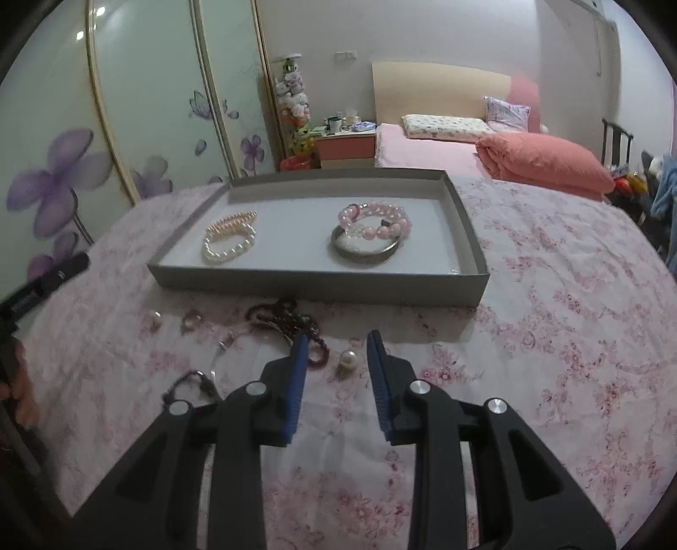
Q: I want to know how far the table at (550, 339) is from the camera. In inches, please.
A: 5.9
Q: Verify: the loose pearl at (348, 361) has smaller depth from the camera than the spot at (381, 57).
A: yes
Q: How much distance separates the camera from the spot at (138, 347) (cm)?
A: 19.0
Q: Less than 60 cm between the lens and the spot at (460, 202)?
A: yes
